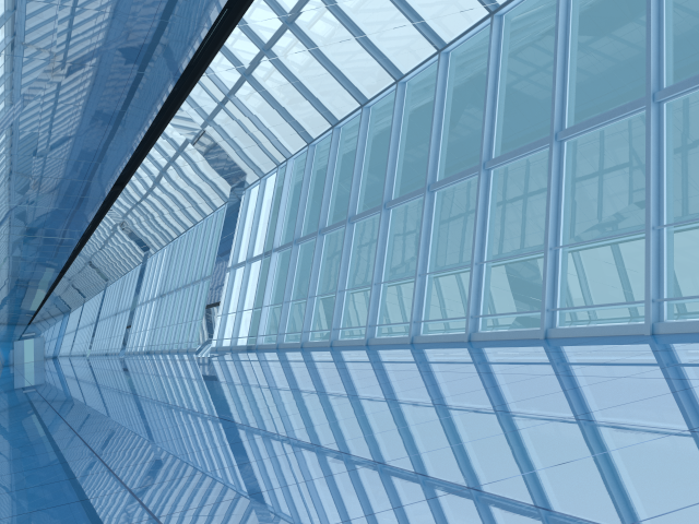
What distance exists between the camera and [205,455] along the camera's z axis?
6.11m

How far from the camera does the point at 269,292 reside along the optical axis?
962 inches

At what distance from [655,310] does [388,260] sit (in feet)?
84.1

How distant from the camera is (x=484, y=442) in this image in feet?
15.7

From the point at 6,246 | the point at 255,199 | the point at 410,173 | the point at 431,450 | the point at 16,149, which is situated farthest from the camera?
the point at 410,173

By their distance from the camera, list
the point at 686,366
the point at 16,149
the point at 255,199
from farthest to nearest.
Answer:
the point at 255,199 > the point at 16,149 > the point at 686,366

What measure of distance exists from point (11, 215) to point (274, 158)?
21.0 ft

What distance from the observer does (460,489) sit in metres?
3.84

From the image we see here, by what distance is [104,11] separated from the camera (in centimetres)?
901

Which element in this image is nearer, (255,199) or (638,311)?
(255,199)

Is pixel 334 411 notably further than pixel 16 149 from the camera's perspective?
No

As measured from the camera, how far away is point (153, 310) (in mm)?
42934

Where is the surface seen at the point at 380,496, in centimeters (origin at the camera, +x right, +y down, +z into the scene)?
(13, 85, 399)

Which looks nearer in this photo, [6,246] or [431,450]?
[431,450]

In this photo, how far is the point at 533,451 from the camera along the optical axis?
14.2 ft

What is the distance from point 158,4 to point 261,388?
4.33 m

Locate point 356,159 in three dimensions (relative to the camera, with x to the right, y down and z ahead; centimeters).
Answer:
(12, -200, 1897)

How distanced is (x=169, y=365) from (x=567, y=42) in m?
14.5

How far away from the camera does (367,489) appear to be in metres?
4.17

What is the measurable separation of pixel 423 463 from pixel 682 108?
44.5 metres

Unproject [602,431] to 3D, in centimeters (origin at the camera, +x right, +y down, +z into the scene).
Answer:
(113, 73, 450)

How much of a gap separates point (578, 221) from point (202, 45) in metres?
31.6

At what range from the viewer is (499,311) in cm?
3594
